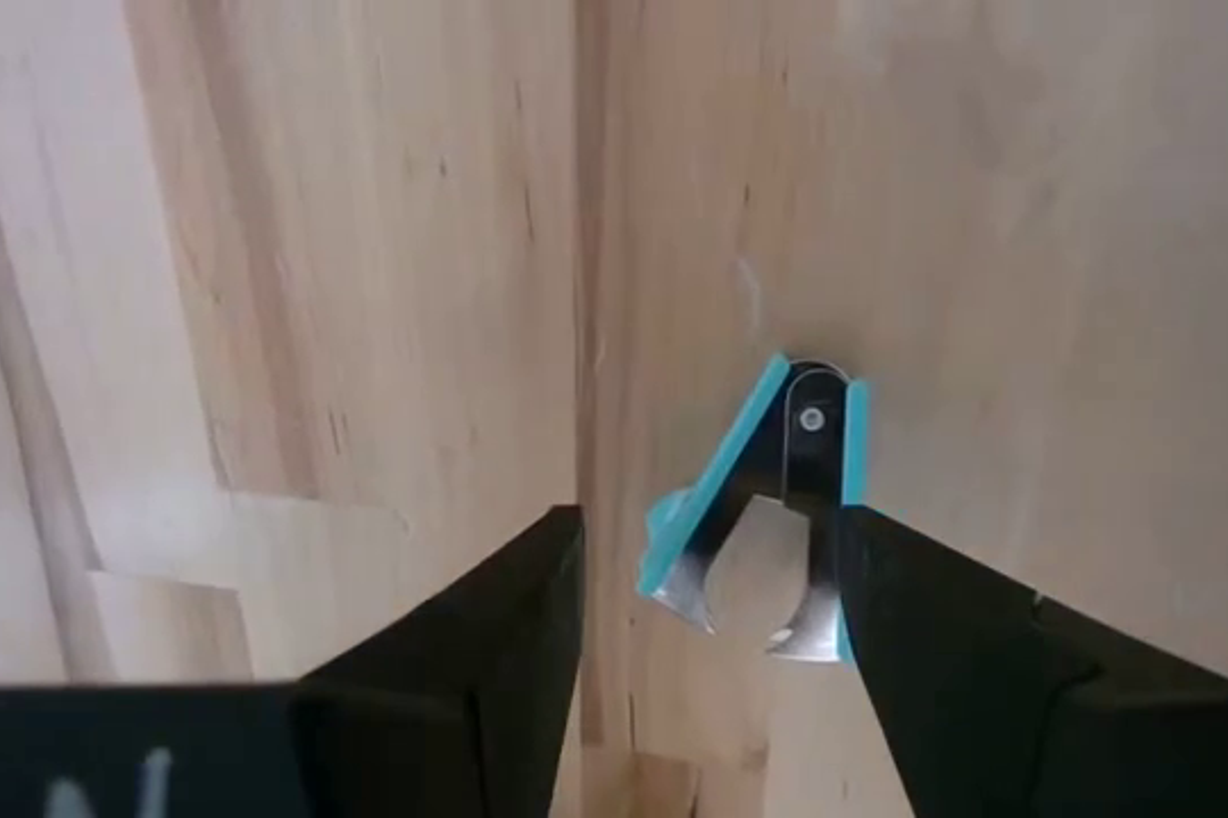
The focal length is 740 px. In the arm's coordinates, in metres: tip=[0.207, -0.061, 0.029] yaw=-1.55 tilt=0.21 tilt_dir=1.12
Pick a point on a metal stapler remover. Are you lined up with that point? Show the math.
Metal stapler remover: at (787, 457)
Spot straight below the gripper: (734, 476)
Gap right in the picture ≈ 0.010 m
Gap up in the picture ≈ 0.004 m
Picture right, in the arm's axes = (cos(yaw), sin(yaw)) = (cos(-1.55), sin(-1.55)) = (0.021, -1.000)
Picture up, in the arm's axes = (-sin(yaw), cos(yaw)) = (1.000, 0.021)
Move = gap right × picture right + gap up × picture up = 0.010 × (0.021, -1.000) + 0.004 × (1.000, 0.021) = (0.004, -0.010) m
Target = tip + move = (0.207, -0.061) + (0.004, -0.010) = (0.211, -0.071) m
Distance to move = √(0.004² + (-0.010)²) = 0.011 m
Lined up (within 0.02 m)? 0.011 < 0.02, so yes
